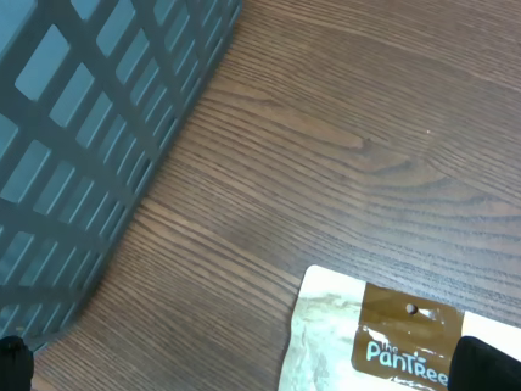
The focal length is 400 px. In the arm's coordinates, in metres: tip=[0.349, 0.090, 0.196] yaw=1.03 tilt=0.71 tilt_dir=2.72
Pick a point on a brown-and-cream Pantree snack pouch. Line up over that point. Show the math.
Brown-and-cream Pantree snack pouch: pixel (376, 335)
Going straight down, the gripper lands at: (259, 334)
Offset right in the image ≈ 0.080 m
Offset up in the image ≈ 0.001 m
Image right, in the arm's axes = (cos(yaw), sin(yaw)) = (cos(1.03), sin(1.03)) = (0.515, 0.857)
Image up, in the arm's axes = (-sin(yaw), cos(yaw)) = (-0.857, 0.515)
Move = offset right · image right + offset up · image up = 0.080 · (0.515, 0.857) + 0.001 · (-0.857, 0.515) = (0.040, 0.069) m
New position = tip + move = (0.349, 0.090) + (0.040, 0.069) = (0.389, 0.159) m
Length of the move = √(0.040² + 0.069²) = 0.080 m
Lined up before the move (within 0.02 m)? 0.080 ≥ 0.02, so no
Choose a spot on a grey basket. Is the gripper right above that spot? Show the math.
Grey basket: pixel (20, 99)
Going straight down, the gripper lands at: (259, 334)
Offset right in the image ≈ -0.077 m
Offset up in the image ≈ 0.084 m
Image right, in the arm's axes = (cos(yaw), sin(yaw)) = (cos(1.03), sin(1.03)) = (0.515, 0.857)
Image up, in the arm's axes = (-sin(yaw), cos(yaw)) = (-0.857, 0.515)
Move = offset right · image right + offset up · image up = -0.077 · (0.515, 0.857) + 0.084 · (-0.857, 0.515) = (-0.112, -0.023) m
New position = tip + move = (0.349, 0.090) + (-0.112, -0.023) = (0.237, 0.067) m
Length of the move = √((-0.112)² + (-0.023)²) = 0.114 m
Lined up (within 0.02 m)? 0.114 ≥ 0.02, so no
